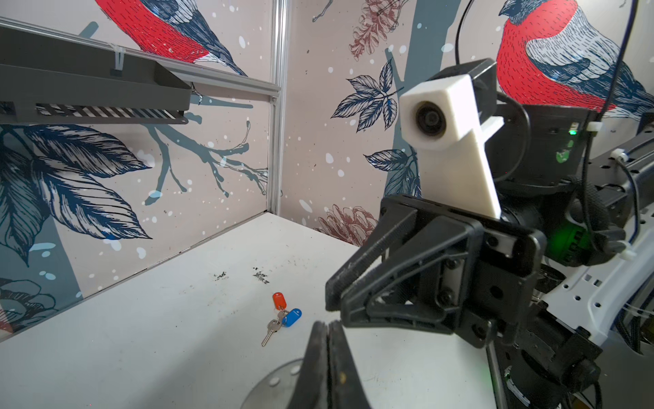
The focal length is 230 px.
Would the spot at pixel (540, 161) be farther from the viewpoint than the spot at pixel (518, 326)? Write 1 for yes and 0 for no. 1
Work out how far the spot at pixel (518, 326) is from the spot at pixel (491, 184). approximately 75 millimetres
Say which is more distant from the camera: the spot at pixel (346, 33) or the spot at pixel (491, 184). the spot at pixel (346, 33)
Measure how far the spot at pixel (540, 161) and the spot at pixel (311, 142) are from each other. approximately 677 millimetres
